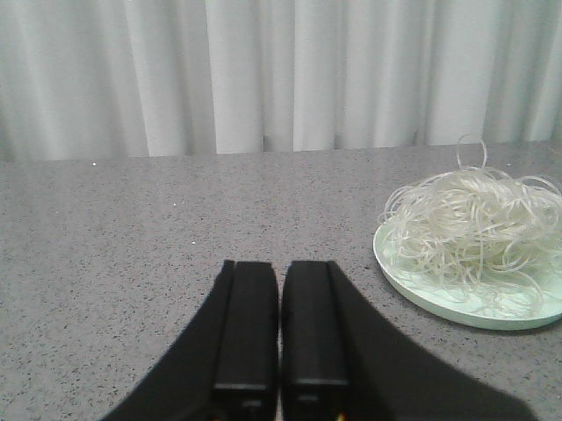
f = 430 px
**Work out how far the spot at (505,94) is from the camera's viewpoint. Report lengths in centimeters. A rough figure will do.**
73

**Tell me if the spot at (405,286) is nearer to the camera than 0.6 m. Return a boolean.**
True

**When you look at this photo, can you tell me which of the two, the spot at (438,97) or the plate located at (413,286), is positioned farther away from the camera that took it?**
spot at (438,97)

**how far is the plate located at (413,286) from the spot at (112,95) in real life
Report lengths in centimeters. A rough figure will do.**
57

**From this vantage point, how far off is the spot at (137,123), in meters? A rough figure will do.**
0.73

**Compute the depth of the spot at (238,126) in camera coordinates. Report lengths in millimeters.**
718

